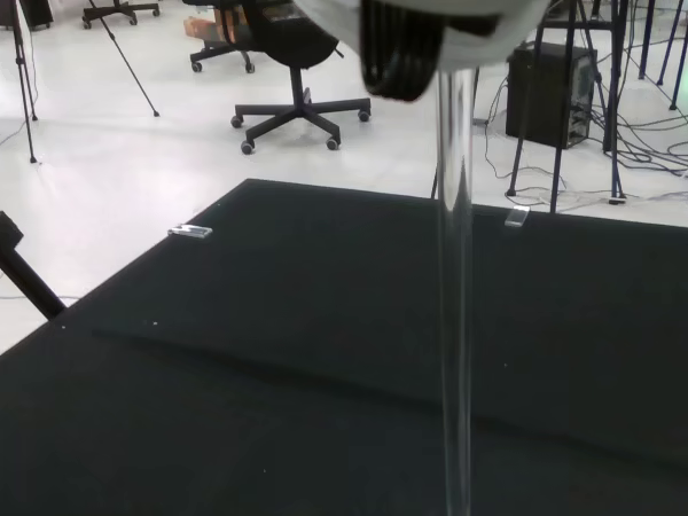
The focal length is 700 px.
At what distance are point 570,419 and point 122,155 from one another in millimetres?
2935

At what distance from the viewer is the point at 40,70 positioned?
4.52 metres

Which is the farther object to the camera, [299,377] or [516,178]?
[516,178]

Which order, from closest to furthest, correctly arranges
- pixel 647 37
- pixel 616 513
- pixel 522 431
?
pixel 616 513 → pixel 522 431 → pixel 647 37

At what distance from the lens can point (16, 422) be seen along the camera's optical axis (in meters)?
0.52

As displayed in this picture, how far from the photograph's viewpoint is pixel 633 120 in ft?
10.05

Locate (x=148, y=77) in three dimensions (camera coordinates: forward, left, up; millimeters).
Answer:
(4198, 1155, 1070)

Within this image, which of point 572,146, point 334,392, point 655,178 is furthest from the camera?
point 572,146

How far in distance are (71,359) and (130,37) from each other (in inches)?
200.41

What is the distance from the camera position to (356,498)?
0.43 meters

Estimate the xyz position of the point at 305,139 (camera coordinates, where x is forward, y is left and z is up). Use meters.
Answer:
(3.120, 0.171, 0.529)

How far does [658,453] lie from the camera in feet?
1.46

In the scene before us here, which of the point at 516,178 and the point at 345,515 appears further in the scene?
the point at 516,178

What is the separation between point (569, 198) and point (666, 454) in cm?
212.4

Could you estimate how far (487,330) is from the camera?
57.2 centimetres

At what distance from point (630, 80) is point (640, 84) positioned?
2.55 inches

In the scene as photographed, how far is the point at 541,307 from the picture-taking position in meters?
0.60

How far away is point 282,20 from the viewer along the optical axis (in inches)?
106.23

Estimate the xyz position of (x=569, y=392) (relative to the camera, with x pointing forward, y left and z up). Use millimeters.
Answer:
(501, -161, -97)

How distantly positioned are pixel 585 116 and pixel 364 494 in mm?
2616

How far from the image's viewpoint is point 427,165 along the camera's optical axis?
277.2 cm

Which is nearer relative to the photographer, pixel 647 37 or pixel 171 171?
pixel 171 171

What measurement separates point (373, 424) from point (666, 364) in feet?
0.74
